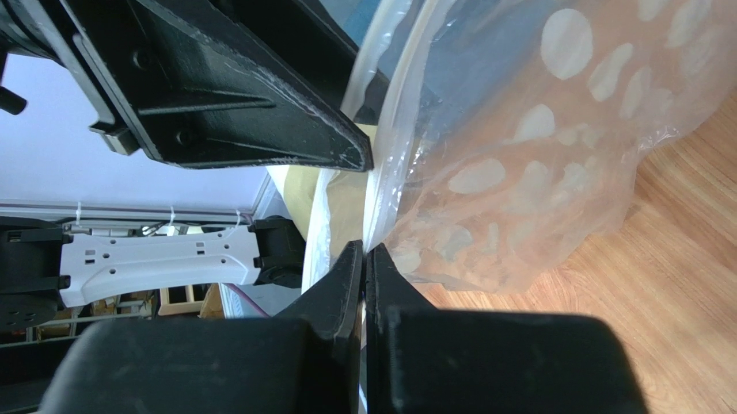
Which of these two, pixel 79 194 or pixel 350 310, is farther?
pixel 79 194

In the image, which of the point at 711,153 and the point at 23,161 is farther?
the point at 23,161

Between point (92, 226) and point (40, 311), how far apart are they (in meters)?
0.427

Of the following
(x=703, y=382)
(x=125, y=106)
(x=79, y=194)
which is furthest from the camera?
(x=79, y=194)

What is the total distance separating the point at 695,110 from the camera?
25.3cm

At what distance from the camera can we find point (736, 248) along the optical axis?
0.772 ft

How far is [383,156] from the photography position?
129 mm

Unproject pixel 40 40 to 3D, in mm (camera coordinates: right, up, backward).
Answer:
(-127, 65, -145)

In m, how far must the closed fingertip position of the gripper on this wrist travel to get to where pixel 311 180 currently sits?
0.289

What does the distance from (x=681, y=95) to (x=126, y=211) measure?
0.834 metres

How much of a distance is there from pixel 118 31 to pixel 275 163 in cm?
6.3

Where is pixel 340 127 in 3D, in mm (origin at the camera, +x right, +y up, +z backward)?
(-7, 25, -117)

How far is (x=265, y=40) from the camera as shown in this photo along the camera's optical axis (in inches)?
5.57

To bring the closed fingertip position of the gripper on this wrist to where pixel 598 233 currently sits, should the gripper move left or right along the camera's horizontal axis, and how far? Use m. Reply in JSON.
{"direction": "right", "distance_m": 0.189}

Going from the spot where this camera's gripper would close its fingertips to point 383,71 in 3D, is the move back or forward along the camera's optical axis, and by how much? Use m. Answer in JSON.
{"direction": "back", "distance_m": 0.019}

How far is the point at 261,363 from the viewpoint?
32 mm

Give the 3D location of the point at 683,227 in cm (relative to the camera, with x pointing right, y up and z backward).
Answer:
(22.3, -1.5, -25.6)

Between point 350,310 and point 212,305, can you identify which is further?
point 212,305

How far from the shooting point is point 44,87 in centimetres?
53.7

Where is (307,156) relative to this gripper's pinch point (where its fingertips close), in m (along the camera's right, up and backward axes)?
(-0.019, 0.034, 0.019)

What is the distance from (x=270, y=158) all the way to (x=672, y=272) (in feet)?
0.945

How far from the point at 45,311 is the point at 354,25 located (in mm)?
393

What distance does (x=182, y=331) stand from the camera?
0.033m

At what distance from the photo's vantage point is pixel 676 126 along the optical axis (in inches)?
10.21

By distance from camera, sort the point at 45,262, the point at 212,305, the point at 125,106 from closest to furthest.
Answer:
the point at 125,106, the point at 45,262, the point at 212,305

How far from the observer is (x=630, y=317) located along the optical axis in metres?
0.278

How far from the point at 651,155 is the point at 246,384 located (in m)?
0.334
